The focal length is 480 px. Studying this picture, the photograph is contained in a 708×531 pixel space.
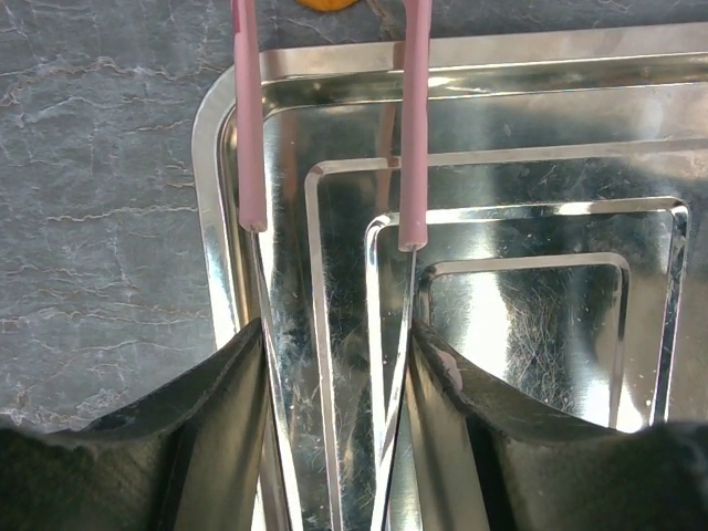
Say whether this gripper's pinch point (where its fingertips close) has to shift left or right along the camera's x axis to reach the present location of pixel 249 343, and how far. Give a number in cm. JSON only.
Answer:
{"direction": "left", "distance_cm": 2.0}

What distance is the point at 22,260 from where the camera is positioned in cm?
19.6

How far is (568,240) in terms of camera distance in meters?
0.199

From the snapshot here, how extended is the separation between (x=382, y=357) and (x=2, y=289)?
0.541 feet

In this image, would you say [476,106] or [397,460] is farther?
[397,460]

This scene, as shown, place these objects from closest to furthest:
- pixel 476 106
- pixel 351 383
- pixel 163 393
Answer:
1. pixel 163 393
2. pixel 476 106
3. pixel 351 383

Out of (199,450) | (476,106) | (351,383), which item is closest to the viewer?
(199,450)

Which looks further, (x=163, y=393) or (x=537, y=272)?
(x=537, y=272)

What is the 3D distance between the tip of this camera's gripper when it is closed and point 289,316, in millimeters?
59

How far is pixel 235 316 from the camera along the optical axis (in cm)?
19.6

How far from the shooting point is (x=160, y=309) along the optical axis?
0.663 feet

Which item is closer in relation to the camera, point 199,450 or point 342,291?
point 199,450

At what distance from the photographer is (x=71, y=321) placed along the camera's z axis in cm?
20.2

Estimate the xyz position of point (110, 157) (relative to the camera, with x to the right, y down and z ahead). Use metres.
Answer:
(-0.097, -0.043, 0.186)

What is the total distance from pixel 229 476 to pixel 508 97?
6.49 inches

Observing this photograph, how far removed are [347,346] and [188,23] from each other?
0.466ft

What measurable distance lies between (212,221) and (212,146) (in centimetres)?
2.9

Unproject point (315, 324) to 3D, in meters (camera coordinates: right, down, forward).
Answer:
(-0.016, 0.025, 0.205)

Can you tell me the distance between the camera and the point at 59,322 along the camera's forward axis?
20.2cm

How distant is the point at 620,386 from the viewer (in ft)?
0.707

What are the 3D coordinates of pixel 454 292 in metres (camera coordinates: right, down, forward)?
(0.042, 0.011, 0.203)

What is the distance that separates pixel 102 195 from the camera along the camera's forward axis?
0.190 m

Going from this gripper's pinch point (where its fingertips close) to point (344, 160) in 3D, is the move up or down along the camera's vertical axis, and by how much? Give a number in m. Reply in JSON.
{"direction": "up", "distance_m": 0.060}

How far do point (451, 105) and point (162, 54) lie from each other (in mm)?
112

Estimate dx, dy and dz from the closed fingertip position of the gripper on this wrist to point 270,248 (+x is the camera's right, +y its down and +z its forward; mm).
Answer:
(-29, -26, 47)

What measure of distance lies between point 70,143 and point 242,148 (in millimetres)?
78

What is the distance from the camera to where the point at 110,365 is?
0.208 meters
